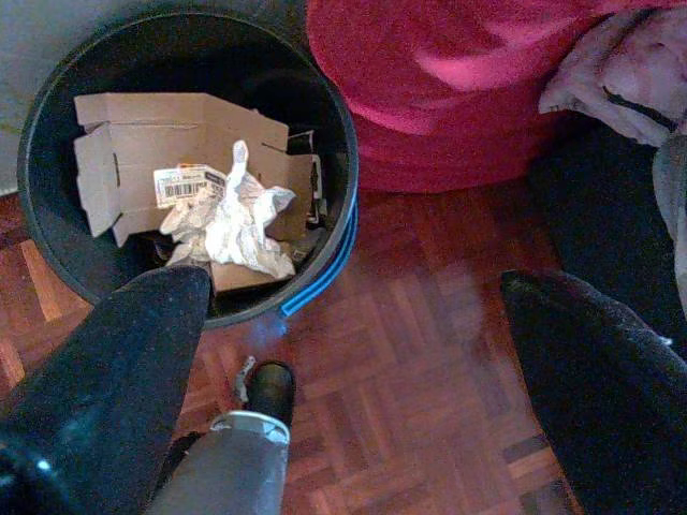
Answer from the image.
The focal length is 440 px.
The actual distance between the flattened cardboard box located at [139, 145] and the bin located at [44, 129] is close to 8.7cm.
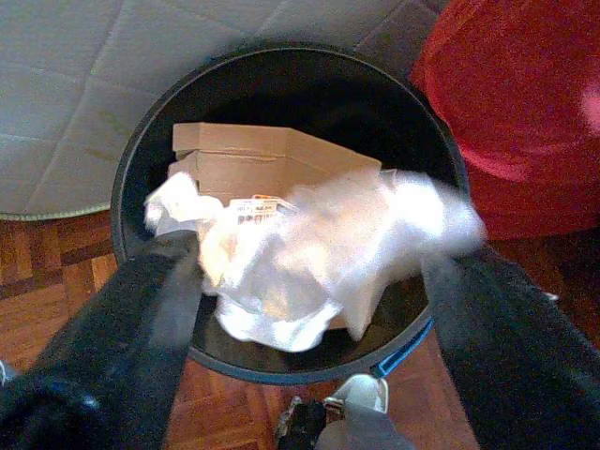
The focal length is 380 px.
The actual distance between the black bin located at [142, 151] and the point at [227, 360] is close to 19.9cm.
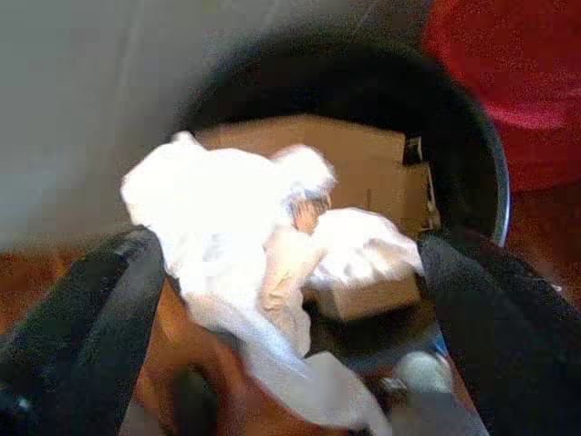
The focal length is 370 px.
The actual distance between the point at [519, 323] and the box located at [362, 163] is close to 34.1cm.
